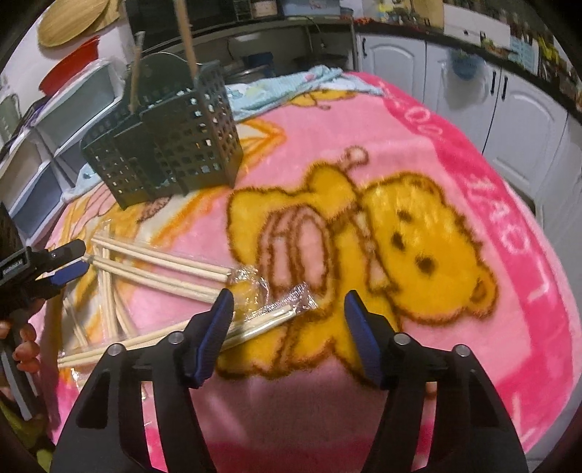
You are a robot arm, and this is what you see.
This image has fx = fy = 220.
Q: Could you check which is nearer to the camera, the spot at pixel [144, 313] or the spot at pixel [261, 368]?
A: the spot at pixel [261, 368]
Q: how much deeper in the frame is the spot at pixel [257, 75] than the spot at pixel [353, 110]
Report lengths in centimetres.
A: around 44 centimetres
Q: Work out how far the spot at pixel [179, 76] is from the camera's viewpoint. Report lengths in centimetres.
A: around 18 centimetres
Q: For this image, is the camera closer to the spot at pixel [204, 155] or not, when compared with the spot at pixel [350, 122]?
A: yep
Q: How far apart are the spot at pixel [179, 76] and the spot at pixel [261, 368] in real space, point to point? Report lengths in centimetres.
A: around 28 centimetres
Q: How far is the spot at pixel [257, 75] away from the spot at pixel [353, 110]? Report lengths in centimetres.
A: around 68 centimetres
Q: Estimate the real-world distance between the spot at pixel [144, 313] and the spot at pixel [350, 122]. Report lengths in centimetres.
A: around 32 centimetres
